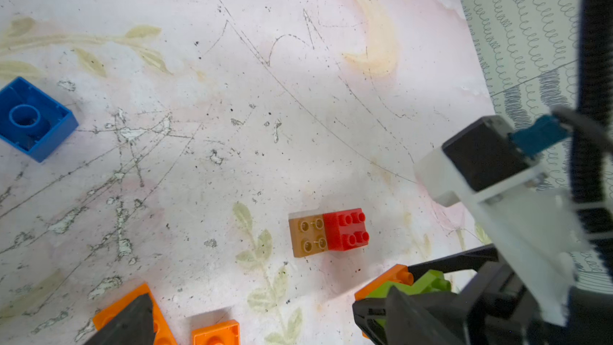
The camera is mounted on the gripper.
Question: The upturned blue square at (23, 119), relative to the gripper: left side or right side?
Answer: Left!

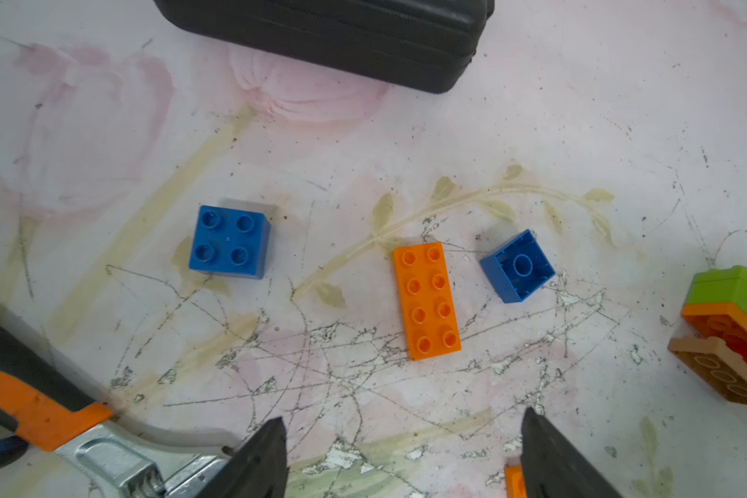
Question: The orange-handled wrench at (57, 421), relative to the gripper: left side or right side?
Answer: Left!

